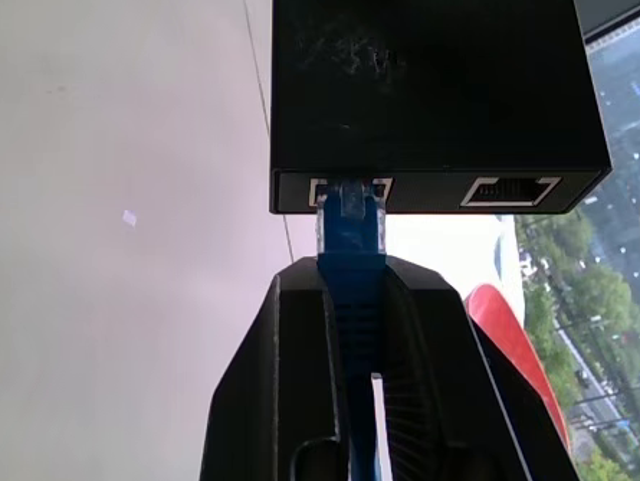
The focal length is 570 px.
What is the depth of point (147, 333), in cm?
19.1
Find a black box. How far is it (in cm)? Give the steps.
Location: (436, 82)
Edge pixels: (272, 88), (593, 88)
Apparent size = 593 - 272 = 321 px
Physical size ~ 5.6 cm
Distance from the camera = focal length * physical size / apparent size = 570 * 5.6 / 321 = 9.9 cm
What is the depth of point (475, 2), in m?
0.103
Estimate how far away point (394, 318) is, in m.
0.082
